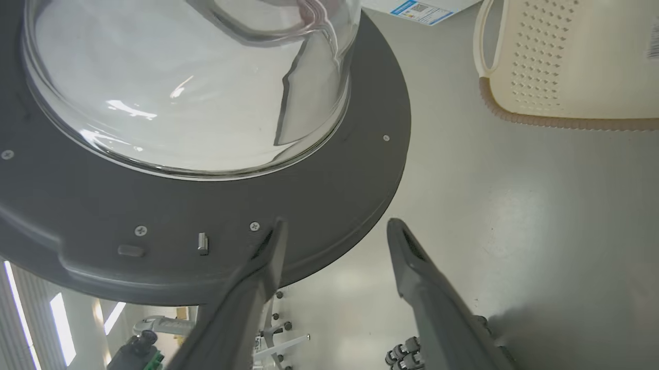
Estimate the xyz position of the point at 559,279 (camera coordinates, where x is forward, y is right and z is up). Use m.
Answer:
(0.379, 0.361, -0.115)

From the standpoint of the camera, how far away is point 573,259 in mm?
362

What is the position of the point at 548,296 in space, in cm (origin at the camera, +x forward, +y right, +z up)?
(39.4, 35.7, -14.6)

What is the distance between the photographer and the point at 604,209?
0.329 meters

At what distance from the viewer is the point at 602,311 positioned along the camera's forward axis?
1.070 feet

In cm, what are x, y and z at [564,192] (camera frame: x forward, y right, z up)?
(37.8, 36.7, 2.0)

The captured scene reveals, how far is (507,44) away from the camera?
12.37 inches

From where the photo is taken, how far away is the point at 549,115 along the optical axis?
294 millimetres

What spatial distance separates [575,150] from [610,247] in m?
0.147

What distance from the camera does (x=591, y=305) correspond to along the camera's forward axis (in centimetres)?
33.8

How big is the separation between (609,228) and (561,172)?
0.106 metres

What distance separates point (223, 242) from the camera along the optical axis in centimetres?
18.5

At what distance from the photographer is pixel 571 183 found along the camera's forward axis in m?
0.370

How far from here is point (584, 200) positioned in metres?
0.353
